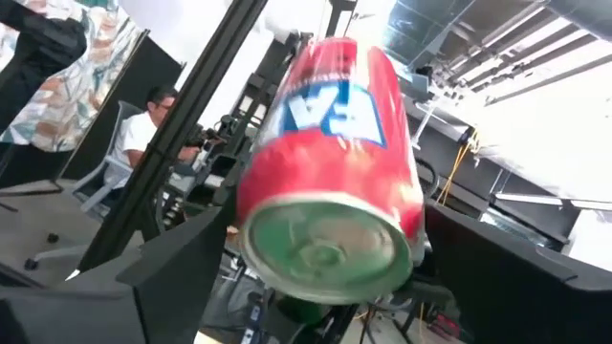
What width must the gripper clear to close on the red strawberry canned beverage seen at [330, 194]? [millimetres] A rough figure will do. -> 58 millimeters.
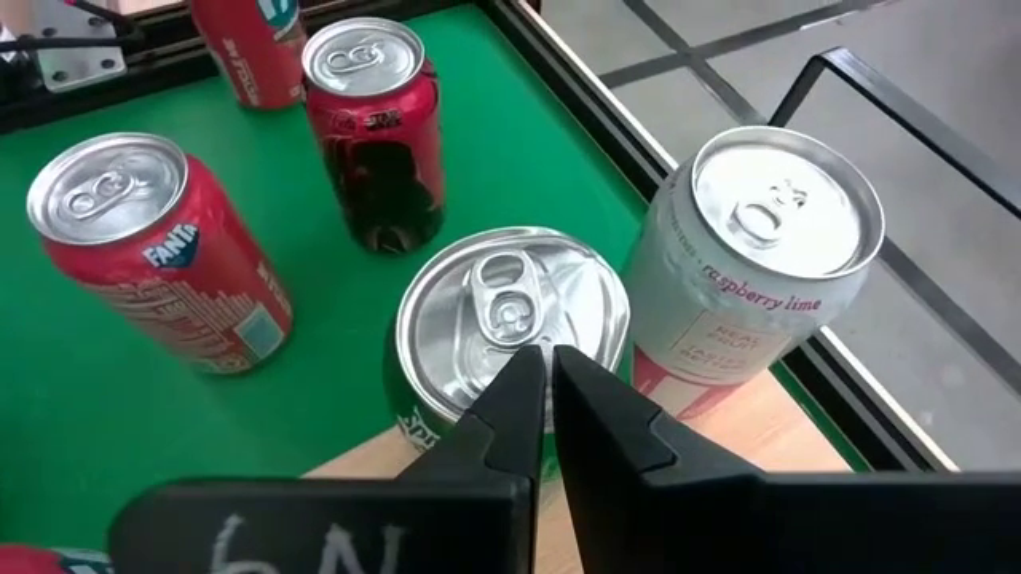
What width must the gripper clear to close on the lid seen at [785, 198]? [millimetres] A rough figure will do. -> 55 millimeters.
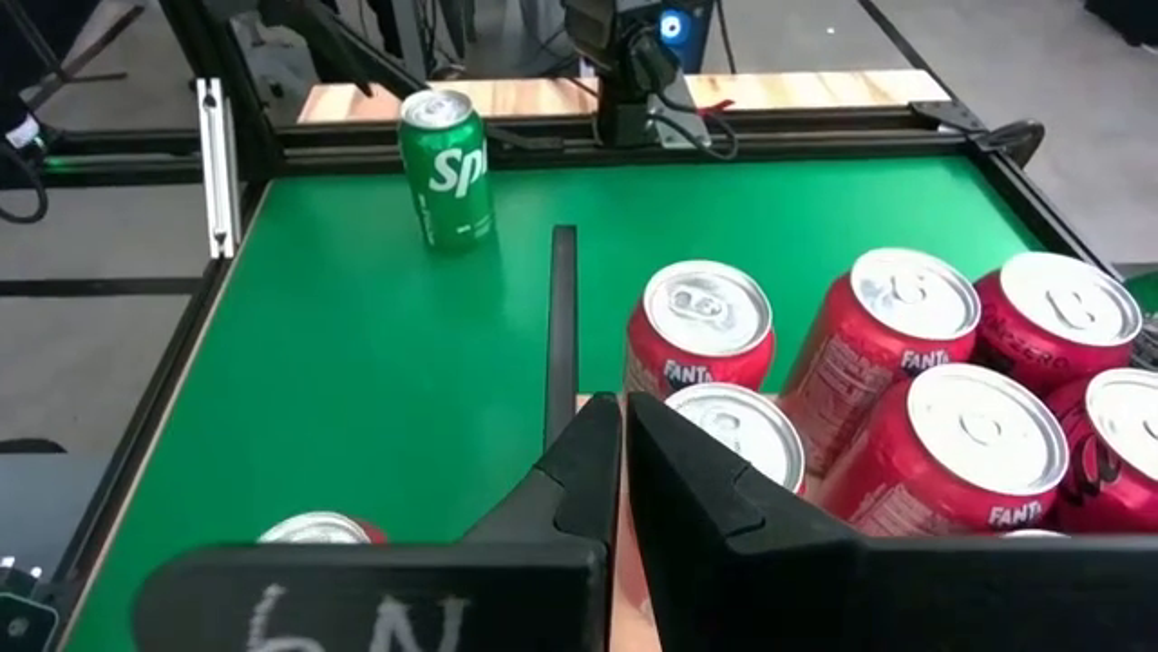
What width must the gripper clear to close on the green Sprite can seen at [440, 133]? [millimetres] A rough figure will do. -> 62 millimeters.
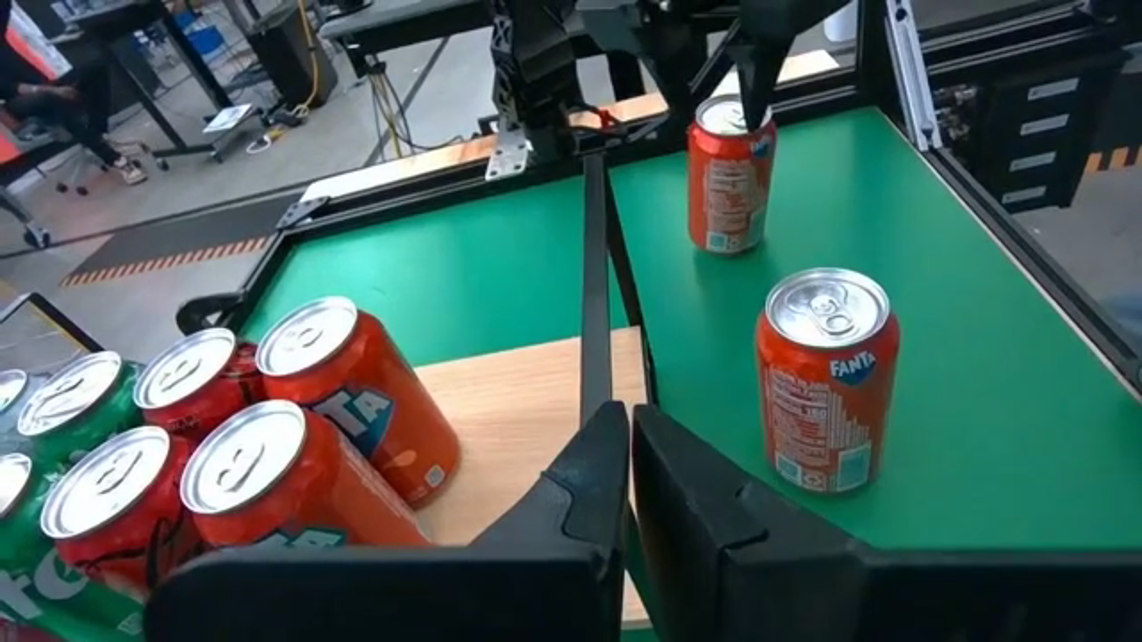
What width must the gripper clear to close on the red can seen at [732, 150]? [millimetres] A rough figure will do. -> 65 millimeters.
